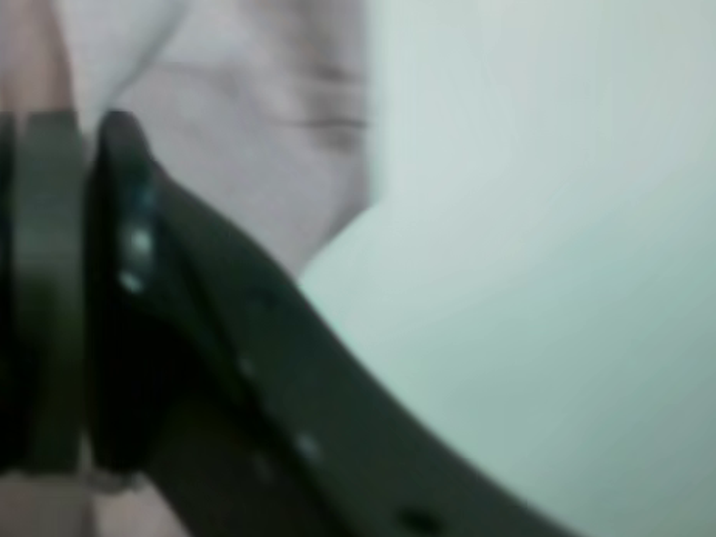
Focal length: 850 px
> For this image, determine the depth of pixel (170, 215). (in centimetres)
Around 9.2 cm.
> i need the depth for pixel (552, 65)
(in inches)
Around 9.2 in.
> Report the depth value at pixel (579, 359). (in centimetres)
Around 24.9 cm.
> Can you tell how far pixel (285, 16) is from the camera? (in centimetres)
Around 19.0 cm.
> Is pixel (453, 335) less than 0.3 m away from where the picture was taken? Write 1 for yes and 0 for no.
1
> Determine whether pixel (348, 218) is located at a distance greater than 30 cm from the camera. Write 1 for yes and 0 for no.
0
